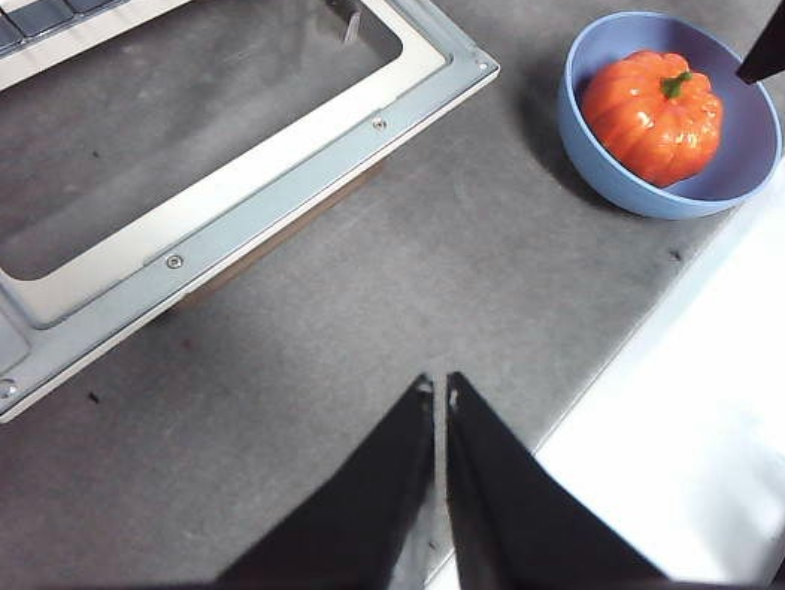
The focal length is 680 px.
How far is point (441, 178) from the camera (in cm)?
39.7
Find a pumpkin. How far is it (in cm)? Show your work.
Location: (654, 112)
Edge pixels: (609, 65), (706, 163)
Size in the image = √((706 - 609)² + (163 - 65)²) = 138 px
Physical size ≈ 8.0 cm
Distance from the camera = focal length · physical size / size in the image = 680 · 8.0 / 138 = 39.4 cm
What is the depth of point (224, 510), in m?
0.291
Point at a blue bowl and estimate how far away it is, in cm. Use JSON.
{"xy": [743, 163], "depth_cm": 40.9}
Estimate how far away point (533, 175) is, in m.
0.416
